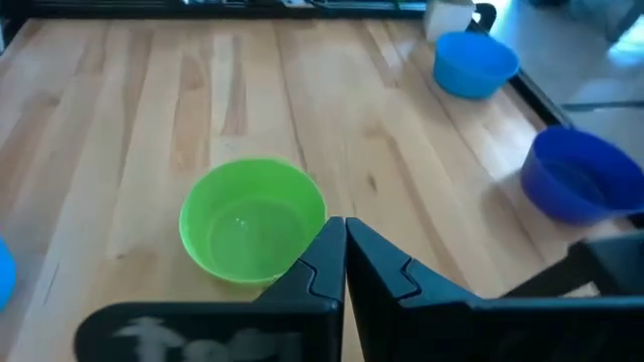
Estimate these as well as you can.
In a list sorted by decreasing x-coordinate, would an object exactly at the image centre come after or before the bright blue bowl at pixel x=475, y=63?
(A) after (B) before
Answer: (A)
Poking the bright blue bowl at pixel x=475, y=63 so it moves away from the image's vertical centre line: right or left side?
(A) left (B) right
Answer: (A)
